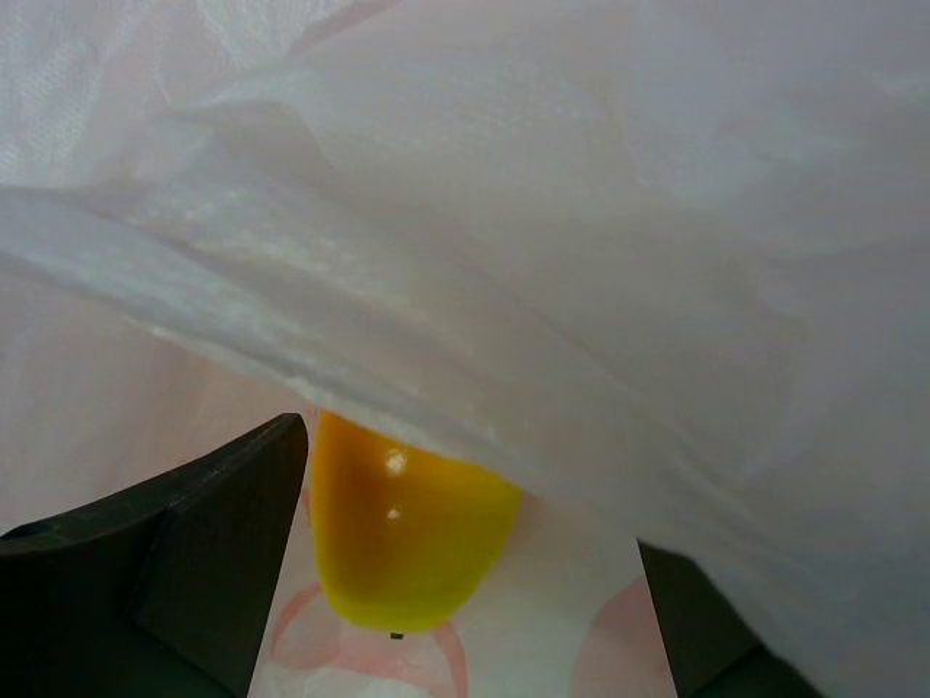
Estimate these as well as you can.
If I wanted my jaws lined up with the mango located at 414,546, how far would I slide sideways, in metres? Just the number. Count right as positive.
-0.013
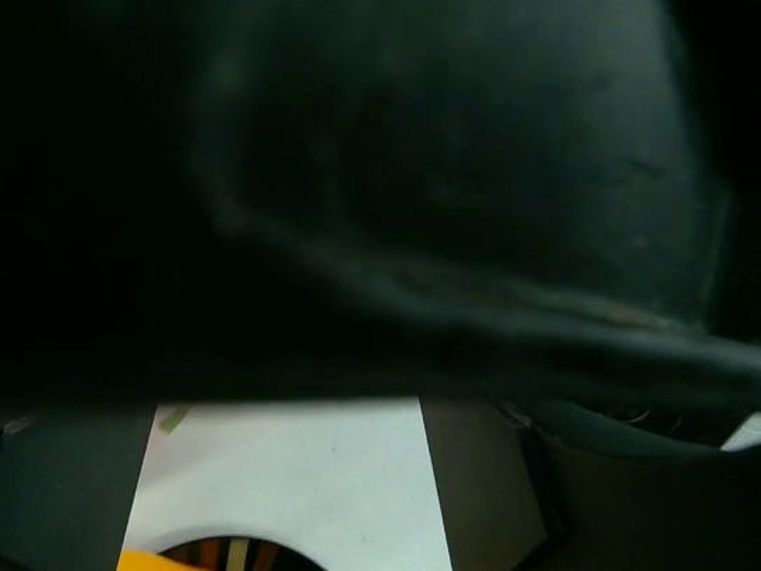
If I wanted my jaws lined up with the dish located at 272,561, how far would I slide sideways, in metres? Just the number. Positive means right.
-0.022
